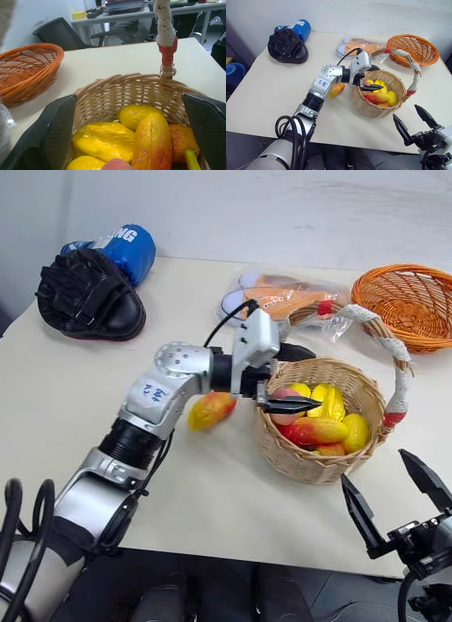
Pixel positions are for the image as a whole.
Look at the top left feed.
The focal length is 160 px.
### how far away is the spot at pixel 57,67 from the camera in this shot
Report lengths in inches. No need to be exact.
17 in

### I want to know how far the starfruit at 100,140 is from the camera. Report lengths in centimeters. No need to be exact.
20 cm

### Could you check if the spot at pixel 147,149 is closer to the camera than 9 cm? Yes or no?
no

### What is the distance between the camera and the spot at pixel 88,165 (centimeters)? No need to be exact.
17 cm

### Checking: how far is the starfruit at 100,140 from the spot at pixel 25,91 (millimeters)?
243 mm

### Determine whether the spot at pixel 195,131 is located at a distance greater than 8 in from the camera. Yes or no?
no

